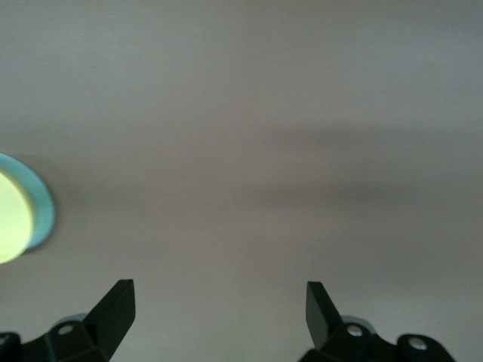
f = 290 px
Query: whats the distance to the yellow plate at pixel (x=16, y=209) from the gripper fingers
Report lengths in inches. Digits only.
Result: 16.9
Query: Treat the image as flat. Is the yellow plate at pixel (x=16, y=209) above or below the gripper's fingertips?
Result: above
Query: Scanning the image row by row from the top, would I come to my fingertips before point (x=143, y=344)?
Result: yes
